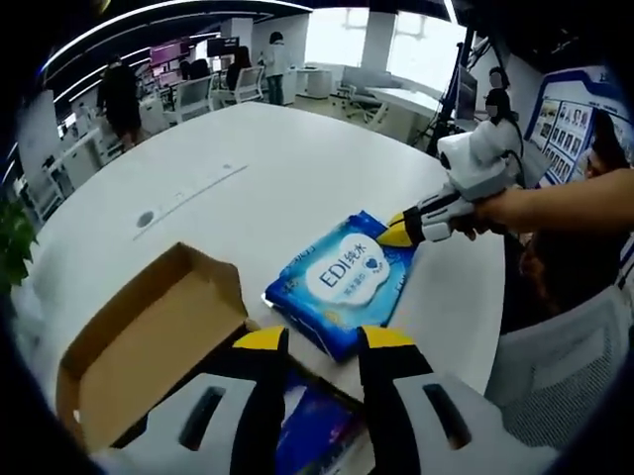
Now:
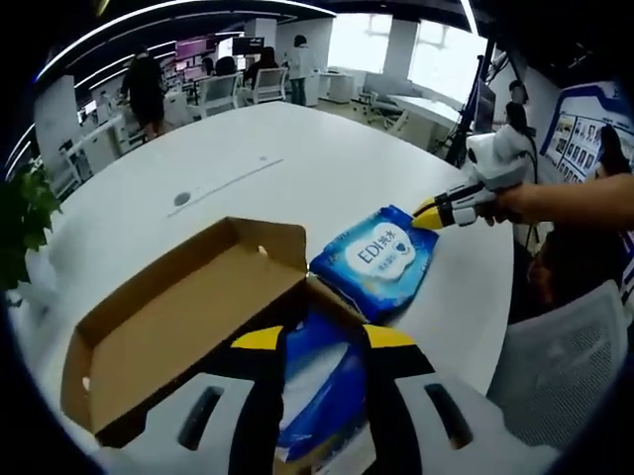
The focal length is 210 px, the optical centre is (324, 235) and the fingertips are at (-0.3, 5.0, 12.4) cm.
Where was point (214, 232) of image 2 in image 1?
[170, 257]
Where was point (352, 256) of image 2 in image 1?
[313, 280]
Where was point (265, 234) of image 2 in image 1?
[211, 266]
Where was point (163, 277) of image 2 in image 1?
[128, 308]
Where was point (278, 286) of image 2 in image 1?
[226, 325]
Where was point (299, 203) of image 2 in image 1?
[265, 213]
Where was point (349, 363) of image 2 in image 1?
[308, 407]
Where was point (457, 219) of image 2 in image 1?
[427, 236]
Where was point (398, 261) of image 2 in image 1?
[369, 281]
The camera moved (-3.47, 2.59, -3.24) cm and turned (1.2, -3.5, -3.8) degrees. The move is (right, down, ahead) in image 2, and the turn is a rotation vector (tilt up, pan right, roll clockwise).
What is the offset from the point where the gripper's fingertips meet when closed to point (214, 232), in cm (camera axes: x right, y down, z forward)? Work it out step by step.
Match in image 1: (170, 257)
Lens distortion: too large to triangulate
Depth by eye ~ 24.6 cm
Right of the camera ~ -14.3 cm
Down from the camera ~ -0.5 cm
From the fingertips = (right, down, depth) - fingertips = (-14.3, -0.5, 24.6) - (-0.3, 5.0, 12.4) = (-14.0, -5.5, 12.2) cm
Between the fingers? no
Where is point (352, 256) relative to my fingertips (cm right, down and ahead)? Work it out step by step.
Match in image 1: (313, 280)
Lens distortion: small
With the camera's turn undone = (313, 280) rotated by (-1.2, 3.5, 3.8) degrees = (323, 284)
Shift in x = 323 - 352 = -29 px
Pixels from centre = 323 - 324 = -1 px
Depth = (focal length * move right - pixels from centre * move ahead) / shift = (210 * (-3.47) - (-1) * (-3.24)) / (-29) = (-728.7 - 3.24) / (-29) = -731.94 / (-29) = 25.2 cm
Right of the camera = (x - centre x) * depth / focal length = (352 - 324) * 25.2 / 210 = 3.4 cm
Down from the camera = (y - centre y) * depth / focal length = (256 - 235) * 25.2 / 210 = 2.5 cm
From the fingertips = (right, down, depth) - fingertips = (3.4, 2.5, 25.2) - (-0.3, 5.0, 12.4) = (3.7, -2.5, 12.8) cm
Between the fingers? no
